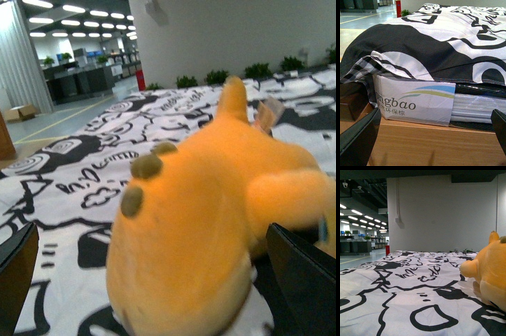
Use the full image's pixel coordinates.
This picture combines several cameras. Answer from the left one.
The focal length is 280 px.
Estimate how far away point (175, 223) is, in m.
0.166
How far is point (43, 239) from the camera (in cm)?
36.2
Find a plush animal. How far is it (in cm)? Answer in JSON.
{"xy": [197, 231], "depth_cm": 17.0}
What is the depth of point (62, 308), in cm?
24.6
